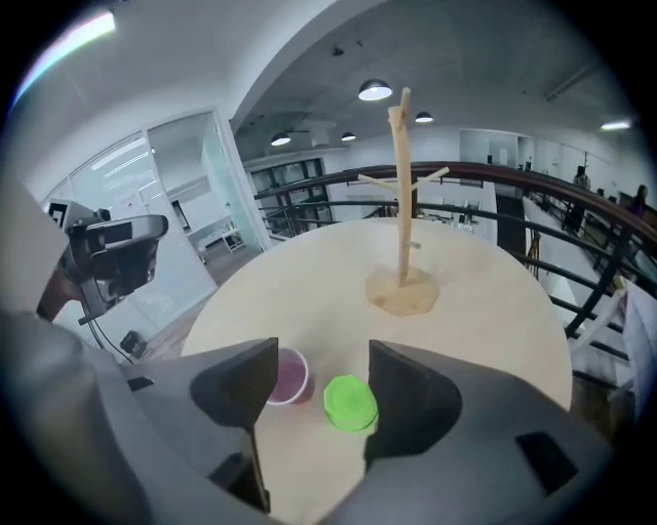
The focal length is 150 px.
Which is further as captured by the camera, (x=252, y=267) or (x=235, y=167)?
(x=235, y=167)

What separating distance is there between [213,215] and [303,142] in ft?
12.063

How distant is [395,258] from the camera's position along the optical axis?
43.2cm

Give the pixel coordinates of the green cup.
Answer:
[350, 402]

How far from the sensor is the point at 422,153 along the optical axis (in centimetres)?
401.2

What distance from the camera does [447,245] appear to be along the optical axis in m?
0.424

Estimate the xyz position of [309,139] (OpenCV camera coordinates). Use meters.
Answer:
(-0.510, -3.966, 4.088)

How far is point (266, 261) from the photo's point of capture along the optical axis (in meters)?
0.611

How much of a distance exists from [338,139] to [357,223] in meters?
6.093

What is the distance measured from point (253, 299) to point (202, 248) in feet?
16.372

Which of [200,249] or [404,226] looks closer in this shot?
[404,226]

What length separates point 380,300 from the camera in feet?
1.030

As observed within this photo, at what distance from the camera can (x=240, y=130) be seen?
3315 mm

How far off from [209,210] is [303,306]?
5390 mm

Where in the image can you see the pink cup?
(287, 375)

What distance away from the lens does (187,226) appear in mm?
3830

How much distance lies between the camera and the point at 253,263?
25.03 inches

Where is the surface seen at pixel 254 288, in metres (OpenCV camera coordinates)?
(-0.232, 0.075, 0.473)

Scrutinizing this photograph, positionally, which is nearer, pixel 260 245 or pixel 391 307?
pixel 391 307
